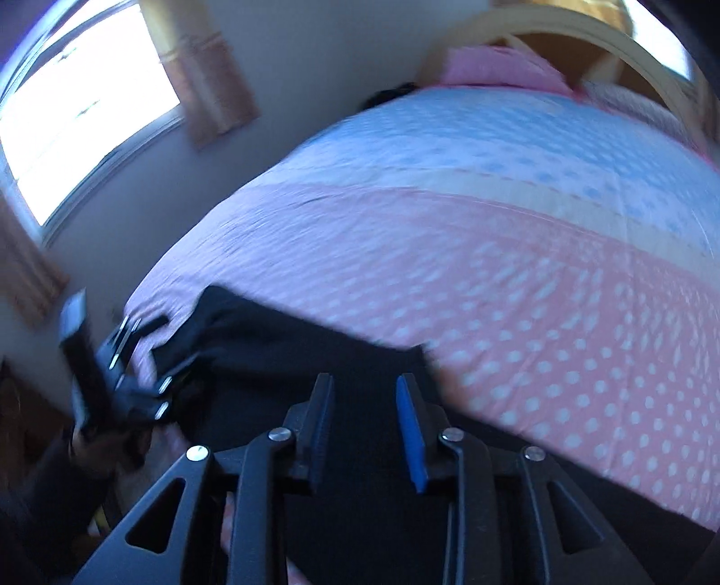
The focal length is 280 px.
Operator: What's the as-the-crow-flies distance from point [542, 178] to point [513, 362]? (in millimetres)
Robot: Point [542, 178] and point [513, 362] are 296 millimeters apart.
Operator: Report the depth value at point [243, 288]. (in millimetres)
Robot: From where the picture was taken, point [243, 288] is about 317 millimeters away.
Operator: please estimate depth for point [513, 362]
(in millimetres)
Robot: The photo places point [513, 362] at a depth of 177 millimeters.
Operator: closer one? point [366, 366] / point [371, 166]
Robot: Measured from the camera, the closer of point [366, 366] and point [371, 166] is point [366, 366].
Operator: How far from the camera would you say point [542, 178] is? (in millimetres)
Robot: The range from the camera to point [542, 178] is 299 millimeters.
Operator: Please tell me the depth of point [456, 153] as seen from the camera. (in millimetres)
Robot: The photo places point [456, 153] at a depth of 397 millimeters.
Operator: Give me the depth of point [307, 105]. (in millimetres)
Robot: In this image, the depth of point [307, 105] is roughly 1311 millimeters.
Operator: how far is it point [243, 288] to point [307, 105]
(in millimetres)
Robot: Going straight from point [243, 288] to point [307, 105] covers 1573 millimeters.
